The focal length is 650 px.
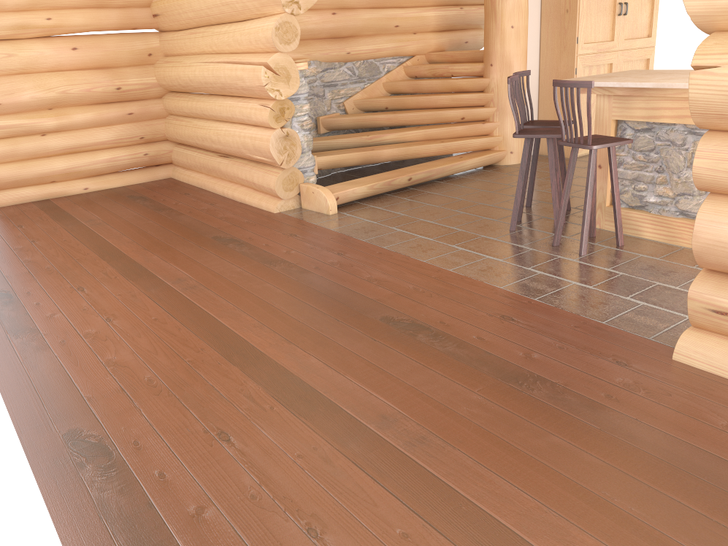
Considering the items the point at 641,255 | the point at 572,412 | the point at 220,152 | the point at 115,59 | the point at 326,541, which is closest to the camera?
the point at 326,541

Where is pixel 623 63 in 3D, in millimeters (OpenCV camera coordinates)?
(3593, -2901, 8958)

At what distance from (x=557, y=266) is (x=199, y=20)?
5.24m

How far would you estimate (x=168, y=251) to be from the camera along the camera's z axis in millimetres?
5875

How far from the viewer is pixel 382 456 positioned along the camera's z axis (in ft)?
9.22

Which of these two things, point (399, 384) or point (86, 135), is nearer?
point (399, 384)

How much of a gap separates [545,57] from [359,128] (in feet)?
8.78

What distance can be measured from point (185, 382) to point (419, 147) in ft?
16.8

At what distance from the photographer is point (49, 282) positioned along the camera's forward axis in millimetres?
5282

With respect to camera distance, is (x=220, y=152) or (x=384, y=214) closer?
(x=384, y=214)

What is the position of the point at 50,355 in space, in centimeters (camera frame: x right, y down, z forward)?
(-192, 51, 397)

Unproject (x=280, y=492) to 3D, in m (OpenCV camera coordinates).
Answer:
(-0.34, 0.89, 2.63)

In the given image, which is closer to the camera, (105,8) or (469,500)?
(469,500)

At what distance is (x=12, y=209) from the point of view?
7.94m

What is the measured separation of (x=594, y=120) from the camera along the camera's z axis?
29.1 ft

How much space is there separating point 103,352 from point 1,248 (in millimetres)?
3143

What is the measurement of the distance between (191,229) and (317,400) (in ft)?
12.3

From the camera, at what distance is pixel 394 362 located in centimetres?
361

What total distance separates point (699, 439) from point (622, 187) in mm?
3177

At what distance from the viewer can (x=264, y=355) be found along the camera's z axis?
3796mm

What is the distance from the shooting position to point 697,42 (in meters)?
10.9

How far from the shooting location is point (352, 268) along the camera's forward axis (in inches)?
202

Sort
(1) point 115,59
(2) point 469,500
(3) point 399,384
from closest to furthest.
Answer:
(2) point 469,500
(3) point 399,384
(1) point 115,59
